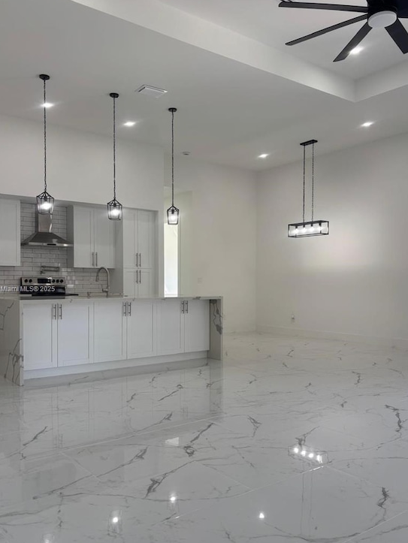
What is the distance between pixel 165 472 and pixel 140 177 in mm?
5997

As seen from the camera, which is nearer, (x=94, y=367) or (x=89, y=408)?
(x=89, y=408)

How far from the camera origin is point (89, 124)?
696cm

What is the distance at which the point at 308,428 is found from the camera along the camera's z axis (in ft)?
11.0

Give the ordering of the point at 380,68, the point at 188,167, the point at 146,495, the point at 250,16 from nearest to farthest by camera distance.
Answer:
the point at 146,495
the point at 250,16
the point at 380,68
the point at 188,167

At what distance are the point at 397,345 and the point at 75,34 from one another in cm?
621

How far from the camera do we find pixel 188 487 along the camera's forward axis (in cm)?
238

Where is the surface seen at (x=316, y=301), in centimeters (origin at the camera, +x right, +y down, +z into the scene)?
(212, 57, 885)

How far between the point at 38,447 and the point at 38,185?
15.5ft

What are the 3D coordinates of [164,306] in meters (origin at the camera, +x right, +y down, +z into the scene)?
(-0.49, 0.44, 5.88)

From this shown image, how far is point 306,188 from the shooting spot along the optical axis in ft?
29.9

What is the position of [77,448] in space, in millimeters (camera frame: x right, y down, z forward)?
(-801, 1125, 2926)

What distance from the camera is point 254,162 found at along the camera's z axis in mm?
9394

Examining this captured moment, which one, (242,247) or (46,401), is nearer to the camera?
(46,401)

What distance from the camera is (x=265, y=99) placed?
611 cm

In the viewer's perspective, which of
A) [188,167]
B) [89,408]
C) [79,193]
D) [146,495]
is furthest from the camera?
[188,167]

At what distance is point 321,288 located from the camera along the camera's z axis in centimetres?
877

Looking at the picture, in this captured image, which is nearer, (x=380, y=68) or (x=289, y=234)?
(x=380, y=68)

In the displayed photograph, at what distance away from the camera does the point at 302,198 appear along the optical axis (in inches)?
362

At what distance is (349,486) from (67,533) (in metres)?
1.41

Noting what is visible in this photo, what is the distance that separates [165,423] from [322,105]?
4.80m

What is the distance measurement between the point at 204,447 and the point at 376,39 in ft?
15.2

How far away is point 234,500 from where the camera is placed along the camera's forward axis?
2.23 m
